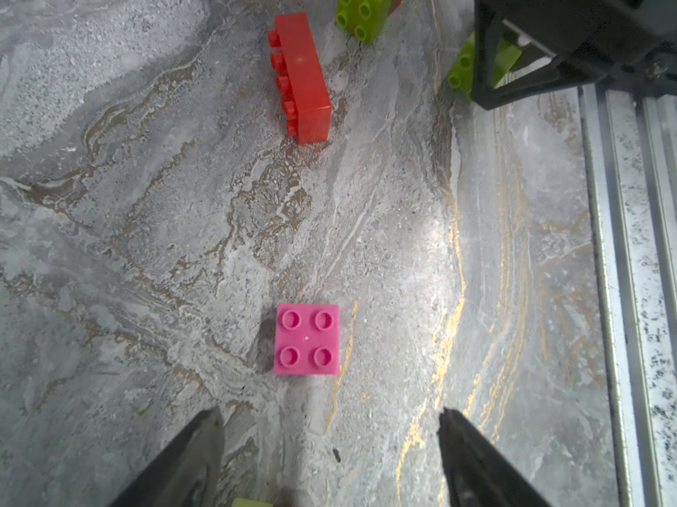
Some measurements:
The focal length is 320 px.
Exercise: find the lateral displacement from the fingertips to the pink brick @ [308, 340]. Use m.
left by 0.011 m

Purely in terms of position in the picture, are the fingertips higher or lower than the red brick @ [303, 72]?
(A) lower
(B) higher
A

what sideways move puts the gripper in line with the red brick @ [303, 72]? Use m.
left by 0.015 m

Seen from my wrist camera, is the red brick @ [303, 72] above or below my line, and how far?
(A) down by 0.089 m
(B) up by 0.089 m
B

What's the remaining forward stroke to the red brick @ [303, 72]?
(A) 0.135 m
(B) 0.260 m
A

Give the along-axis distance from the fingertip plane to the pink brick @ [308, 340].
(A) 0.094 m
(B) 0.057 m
B

